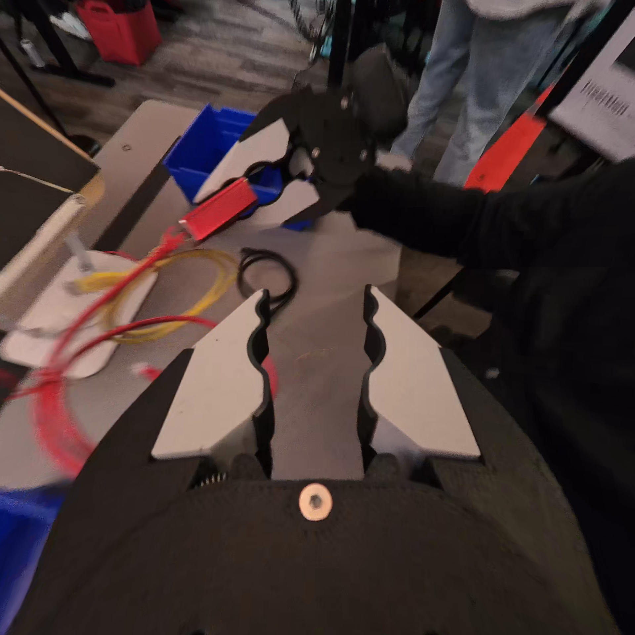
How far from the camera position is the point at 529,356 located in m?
0.325

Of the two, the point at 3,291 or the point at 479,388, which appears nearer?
the point at 479,388

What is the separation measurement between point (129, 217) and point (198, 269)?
20.7 cm

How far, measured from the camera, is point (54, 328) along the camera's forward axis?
17.88 inches

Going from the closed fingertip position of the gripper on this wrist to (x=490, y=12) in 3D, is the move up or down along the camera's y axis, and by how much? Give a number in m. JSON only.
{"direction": "up", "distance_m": 0.821}

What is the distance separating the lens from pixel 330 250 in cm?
58.2

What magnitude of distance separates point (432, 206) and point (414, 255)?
3.929 feet

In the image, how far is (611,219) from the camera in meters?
0.279

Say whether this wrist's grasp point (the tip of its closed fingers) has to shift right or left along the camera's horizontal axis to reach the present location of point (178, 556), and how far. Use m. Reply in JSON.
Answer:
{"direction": "left", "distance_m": 0.022}

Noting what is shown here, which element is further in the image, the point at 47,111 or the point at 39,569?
the point at 47,111

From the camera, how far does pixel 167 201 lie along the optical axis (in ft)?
1.961

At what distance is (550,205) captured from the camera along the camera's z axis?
0.334 meters

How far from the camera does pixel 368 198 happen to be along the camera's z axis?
345 mm

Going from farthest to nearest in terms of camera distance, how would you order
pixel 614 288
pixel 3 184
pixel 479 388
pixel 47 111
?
pixel 47 111 → pixel 3 184 → pixel 614 288 → pixel 479 388

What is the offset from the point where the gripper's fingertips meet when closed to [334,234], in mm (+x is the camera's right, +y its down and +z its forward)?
(39, -172, 450)

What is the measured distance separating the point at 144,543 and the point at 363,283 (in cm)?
53.6

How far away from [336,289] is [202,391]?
47.9cm

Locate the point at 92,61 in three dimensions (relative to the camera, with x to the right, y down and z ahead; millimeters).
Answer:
(-1655, -1879, 1957)

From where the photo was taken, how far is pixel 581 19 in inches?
90.12

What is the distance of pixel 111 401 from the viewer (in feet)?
1.387

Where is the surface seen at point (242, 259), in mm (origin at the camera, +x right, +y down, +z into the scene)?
(-156, -121, 554)

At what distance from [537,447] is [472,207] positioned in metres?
0.320

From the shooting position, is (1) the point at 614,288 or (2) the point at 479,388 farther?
(1) the point at 614,288

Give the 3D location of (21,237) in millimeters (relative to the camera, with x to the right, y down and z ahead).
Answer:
(-362, -97, 326)

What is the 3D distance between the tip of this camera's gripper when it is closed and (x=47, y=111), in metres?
2.191

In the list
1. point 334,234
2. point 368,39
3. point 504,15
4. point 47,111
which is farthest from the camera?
point 368,39

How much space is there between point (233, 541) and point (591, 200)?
446 mm
